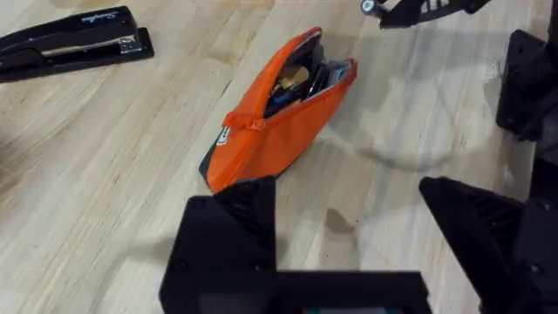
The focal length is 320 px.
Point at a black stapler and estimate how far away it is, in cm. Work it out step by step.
Location: (91, 39)
Edges: (68, 17), (77, 69)
Size in the image = √((77 − 68)² + (69 − 17)²) = 53 px
True size ≈ 6.3 cm
Distance from the camera = focal length × true size ÷ size in the image = 320 × 6.3 ÷ 53 = 38.0 cm
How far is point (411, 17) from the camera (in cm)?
24.2
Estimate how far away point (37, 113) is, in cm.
37.3
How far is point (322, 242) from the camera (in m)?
0.380
